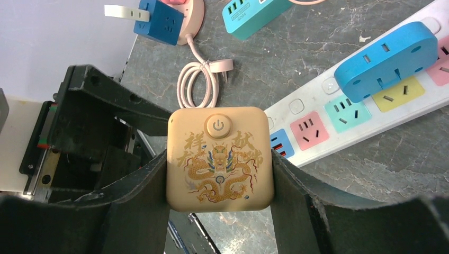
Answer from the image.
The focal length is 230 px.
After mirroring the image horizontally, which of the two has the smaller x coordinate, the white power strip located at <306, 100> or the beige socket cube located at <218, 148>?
The white power strip.
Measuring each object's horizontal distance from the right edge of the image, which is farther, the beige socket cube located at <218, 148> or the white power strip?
The beige socket cube.
